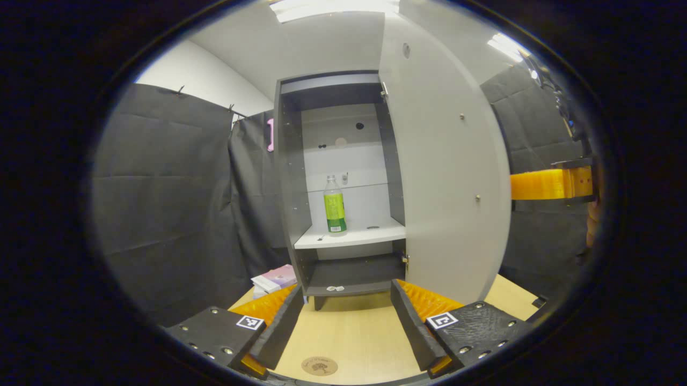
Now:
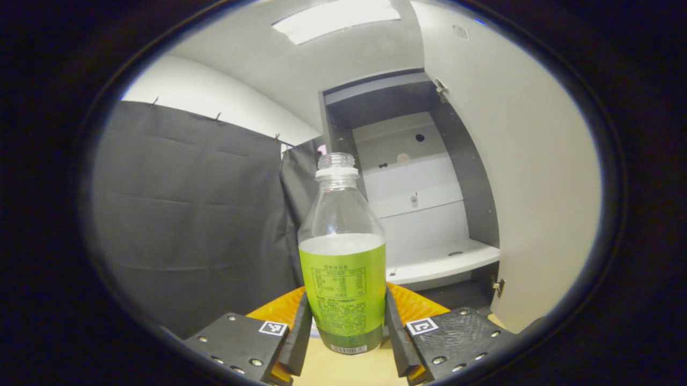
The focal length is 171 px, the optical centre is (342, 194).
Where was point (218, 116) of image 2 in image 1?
[181, 88]
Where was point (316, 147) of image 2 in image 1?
[266, 119]
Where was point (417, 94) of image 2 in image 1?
[368, 89]
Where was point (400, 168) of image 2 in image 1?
[337, 150]
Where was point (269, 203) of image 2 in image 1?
[216, 173]
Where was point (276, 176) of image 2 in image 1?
[225, 145]
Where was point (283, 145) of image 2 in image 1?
[235, 115]
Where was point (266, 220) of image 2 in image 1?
[213, 189]
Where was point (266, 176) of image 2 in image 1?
[216, 146]
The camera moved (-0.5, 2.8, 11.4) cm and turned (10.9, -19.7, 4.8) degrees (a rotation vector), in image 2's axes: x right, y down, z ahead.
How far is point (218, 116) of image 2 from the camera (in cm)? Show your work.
Match in image 1: (181, 88)
Lens distortion: too large to triangulate
Depth by eye ~ 88.3 cm
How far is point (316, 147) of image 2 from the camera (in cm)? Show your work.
Match in image 1: (266, 119)
Lens distortion: too large to triangulate
Depth by eye ~ 130.7 cm
